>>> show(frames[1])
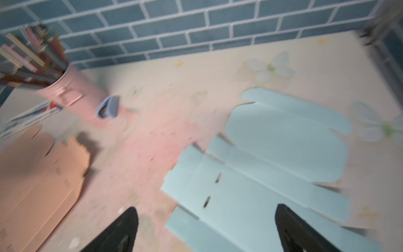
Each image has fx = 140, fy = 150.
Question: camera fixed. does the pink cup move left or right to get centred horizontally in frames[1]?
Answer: right

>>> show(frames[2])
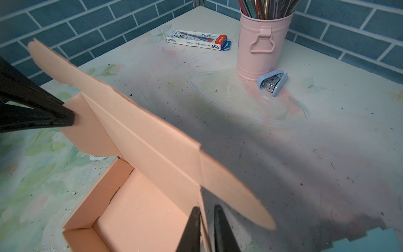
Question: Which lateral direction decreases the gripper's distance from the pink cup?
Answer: right

